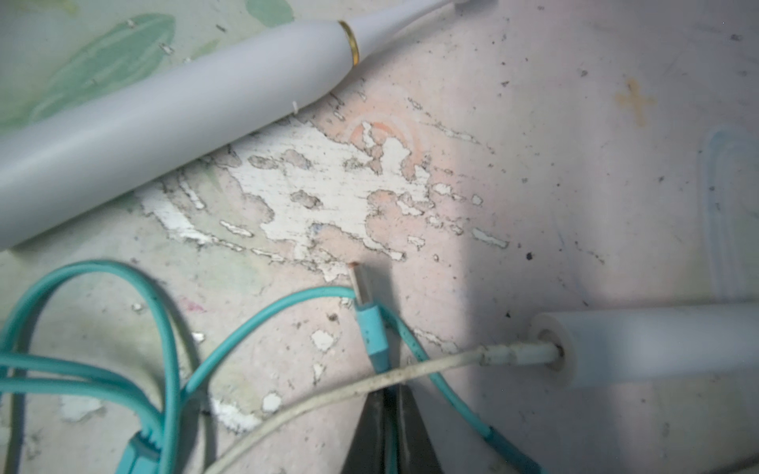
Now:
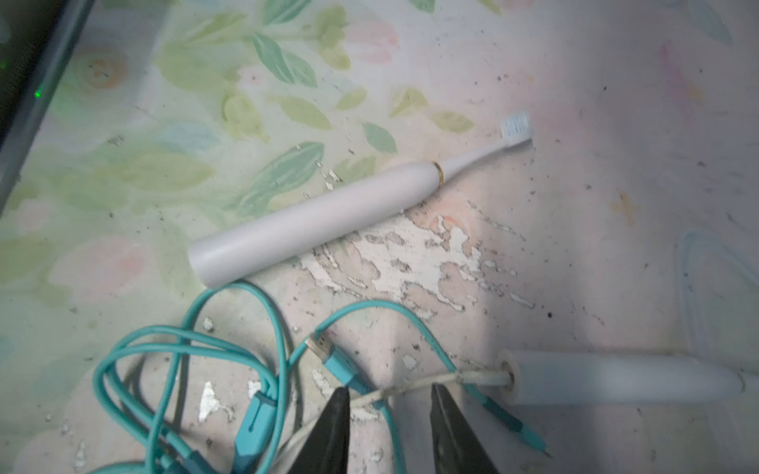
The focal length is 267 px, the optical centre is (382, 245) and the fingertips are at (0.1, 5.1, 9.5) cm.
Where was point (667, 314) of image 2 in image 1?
[687, 243]
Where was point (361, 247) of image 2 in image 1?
[242, 175]
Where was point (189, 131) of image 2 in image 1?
out of view
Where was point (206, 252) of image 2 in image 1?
out of view
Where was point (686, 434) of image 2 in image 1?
[709, 397]
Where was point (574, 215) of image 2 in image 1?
[564, 114]
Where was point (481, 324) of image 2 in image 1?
[430, 277]
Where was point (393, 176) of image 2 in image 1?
[269, 42]
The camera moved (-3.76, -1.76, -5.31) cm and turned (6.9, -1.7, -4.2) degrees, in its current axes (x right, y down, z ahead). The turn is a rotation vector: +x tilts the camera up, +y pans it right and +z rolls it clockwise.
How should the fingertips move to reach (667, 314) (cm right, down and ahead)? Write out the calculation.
In image 1: (687, 243)
Lens distortion: small
Without the rotation = (687, 243) rotated by (-6.9, 1.7, 4.2) degrees = (708, 300)
Parallax in x = 708 − 667 = 41 px
Pixels from centre = 708 − 382 = 326 px
Depth = (focal length × move right − pixels from centre × move ahead) ÷ parallax = (267 × (-3.76) − 326 × (-5.31)) ÷ 41 = (-1003.92 − (-1731.06)) ÷ 41 = 727.14 ÷ 41 = 17.7 cm
Right of the camera ≈ 18.9 cm
Down from the camera ≈ 4.3 cm
From the fingertips = (right, down, depth) − fingertips = (18.9, 4.3, 17.7) − (0.1, 5.1, 9.5) = (18.8, -0.8, 8.2) cm
If I closed now, would that point be between the fingertips? no
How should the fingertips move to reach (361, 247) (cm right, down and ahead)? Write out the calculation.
In image 1: (242, 175)
Lens distortion: small
Without the rotation = (242, 175) rotated by (-6.9, 1.7, 4.2) degrees = (259, 200)
Parallax in x = 259 − 361 = -102 px
Pixels from centre = 259 − 382 = -123 px
Depth = (focal length × move right − pixels from centre × move ahead) ÷ parallax = (267 × (-3.76) − (-123) × (-5.31)) ÷ (-102) = (-1003.92 − 653.13) ÷ (-102) = -1657.05 ÷ (-102) = 16.2 cm
Right of the camera = (x − centre x) × depth ÷ focal length = (361 − 382) × 16.2 ÷ 267 = -1.3 cm
Down from the camera = (y − centre y) × depth ÷ focal length = (247 − 245) × 16.2 ÷ 267 = 0.1 cm
From the fingertips = (right, down, depth) − fingertips = (-1.3, 0.1, 16.2) − (0.1, 5.1, 9.5) = (-1.4, -5.0, 6.7) cm
If I closed now, would that point be between the fingertips? no
